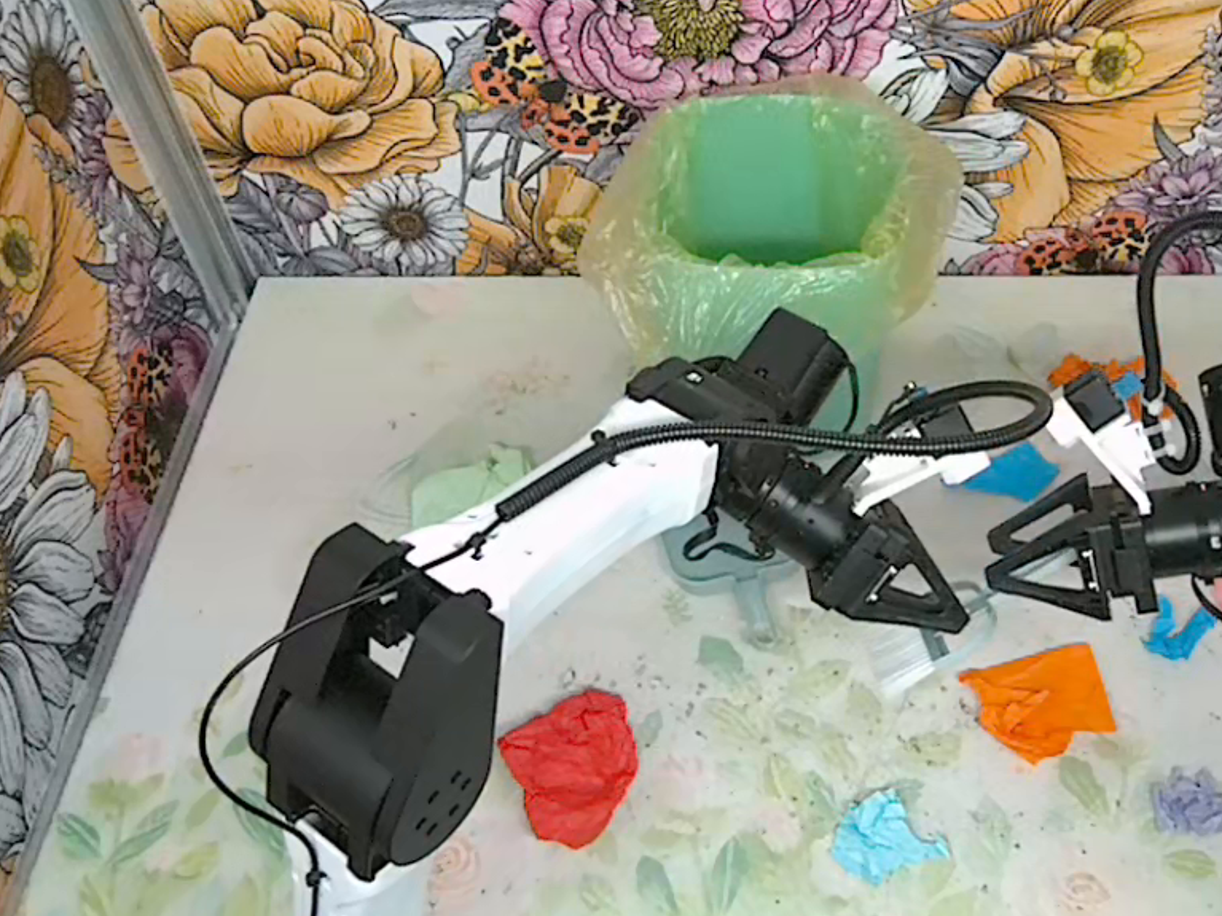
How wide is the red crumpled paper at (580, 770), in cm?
8.7
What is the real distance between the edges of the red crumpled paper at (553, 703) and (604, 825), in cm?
9.7
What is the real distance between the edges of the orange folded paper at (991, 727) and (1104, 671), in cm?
10.9
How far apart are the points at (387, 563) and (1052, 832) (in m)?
0.58
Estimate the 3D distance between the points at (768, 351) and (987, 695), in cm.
36.1
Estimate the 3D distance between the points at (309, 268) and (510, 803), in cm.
63.0
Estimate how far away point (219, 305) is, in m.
1.24
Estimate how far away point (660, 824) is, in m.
0.89
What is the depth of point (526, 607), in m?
0.55
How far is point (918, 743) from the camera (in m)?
0.93
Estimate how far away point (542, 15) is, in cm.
103.1
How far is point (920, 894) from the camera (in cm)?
85.6
